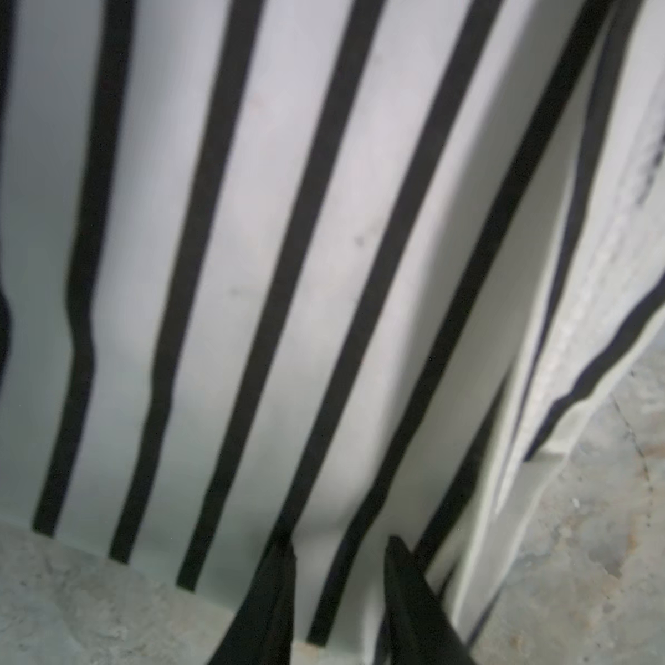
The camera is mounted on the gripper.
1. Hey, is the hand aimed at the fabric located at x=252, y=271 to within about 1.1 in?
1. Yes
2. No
2
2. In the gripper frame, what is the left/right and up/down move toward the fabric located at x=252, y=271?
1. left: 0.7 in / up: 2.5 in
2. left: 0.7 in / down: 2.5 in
1
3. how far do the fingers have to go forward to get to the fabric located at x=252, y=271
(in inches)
0.5 in
